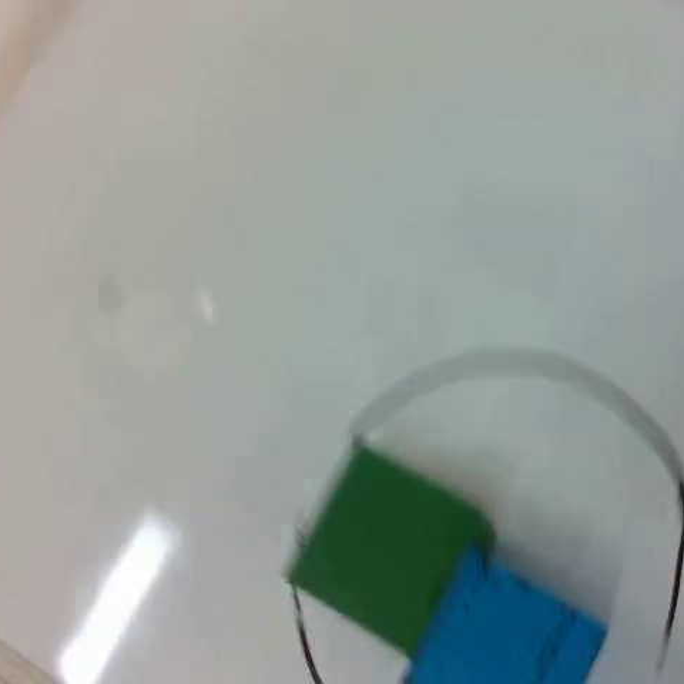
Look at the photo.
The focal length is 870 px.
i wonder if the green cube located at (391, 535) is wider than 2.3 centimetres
yep
